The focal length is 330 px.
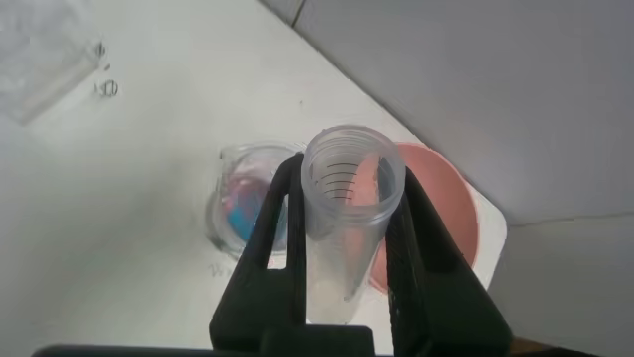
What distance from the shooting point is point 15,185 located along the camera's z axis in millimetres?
255

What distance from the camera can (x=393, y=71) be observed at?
362 mm

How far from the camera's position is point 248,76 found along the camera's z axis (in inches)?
13.89

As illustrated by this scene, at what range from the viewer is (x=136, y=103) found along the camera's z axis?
304 millimetres

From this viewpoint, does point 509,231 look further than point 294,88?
Yes

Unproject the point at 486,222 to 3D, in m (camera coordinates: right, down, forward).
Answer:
(0.225, 0.058, 0.429)

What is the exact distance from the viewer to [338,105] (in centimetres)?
38.5

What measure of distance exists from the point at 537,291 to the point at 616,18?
1.556 ft

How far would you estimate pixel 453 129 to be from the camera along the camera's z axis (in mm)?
379

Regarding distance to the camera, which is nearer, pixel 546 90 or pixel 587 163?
pixel 546 90

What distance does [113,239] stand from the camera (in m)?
0.270

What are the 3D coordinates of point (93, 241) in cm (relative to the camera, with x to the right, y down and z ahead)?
(-18.5, 5.2, 26.4)

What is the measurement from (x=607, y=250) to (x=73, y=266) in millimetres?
566

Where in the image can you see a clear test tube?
[347,215]

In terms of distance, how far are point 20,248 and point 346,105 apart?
13.06 inches

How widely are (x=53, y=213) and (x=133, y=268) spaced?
3.02 inches

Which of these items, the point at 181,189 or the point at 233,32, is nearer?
the point at 181,189

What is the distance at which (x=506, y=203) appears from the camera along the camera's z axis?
0.429 m
